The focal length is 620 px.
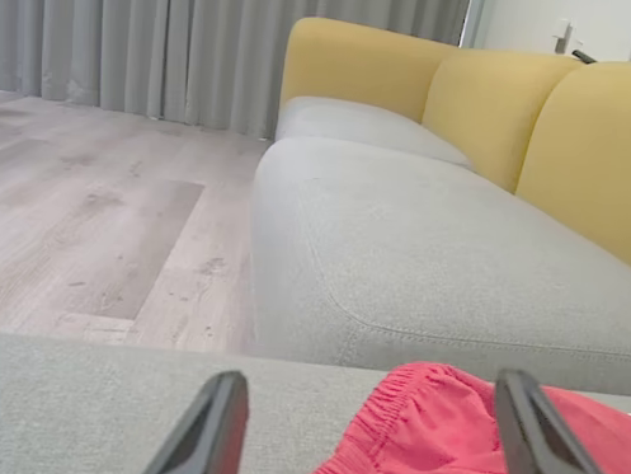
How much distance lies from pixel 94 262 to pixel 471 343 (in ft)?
3.649

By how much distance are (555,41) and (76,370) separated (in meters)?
2.370

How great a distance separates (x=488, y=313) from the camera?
634 millimetres

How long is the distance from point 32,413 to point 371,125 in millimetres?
1928

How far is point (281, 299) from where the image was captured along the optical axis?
2.553ft

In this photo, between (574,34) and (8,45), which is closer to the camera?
(574,34)

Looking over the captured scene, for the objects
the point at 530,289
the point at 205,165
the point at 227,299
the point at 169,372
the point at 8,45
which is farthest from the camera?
the point at 8,45

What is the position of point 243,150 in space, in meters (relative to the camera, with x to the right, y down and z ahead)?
(-0.348, -0.409, 3.182)

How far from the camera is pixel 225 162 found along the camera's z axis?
285.7 centimetres

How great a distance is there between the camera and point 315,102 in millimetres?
2576

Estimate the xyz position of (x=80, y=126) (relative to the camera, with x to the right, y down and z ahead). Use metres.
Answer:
(-1.059, -0.486, 3.013)

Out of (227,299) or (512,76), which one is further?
(512,76)

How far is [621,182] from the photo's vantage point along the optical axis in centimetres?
116.3

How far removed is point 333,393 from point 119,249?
1320 millimetres

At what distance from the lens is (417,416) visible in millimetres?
254

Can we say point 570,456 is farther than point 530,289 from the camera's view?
No

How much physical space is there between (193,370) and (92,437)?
0.098 m

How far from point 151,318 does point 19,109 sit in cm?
227.6

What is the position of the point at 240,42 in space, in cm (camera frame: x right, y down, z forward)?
(-39.5, -102.7, 358.9)

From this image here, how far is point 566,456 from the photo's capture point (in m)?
0.081

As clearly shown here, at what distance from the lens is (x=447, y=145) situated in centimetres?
205.3

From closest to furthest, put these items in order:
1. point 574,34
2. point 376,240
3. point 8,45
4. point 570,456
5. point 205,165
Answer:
point 570,456 < point 376,240 < point 574,34 < point 205,165 < point 8,45

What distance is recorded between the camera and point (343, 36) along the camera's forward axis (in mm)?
2847
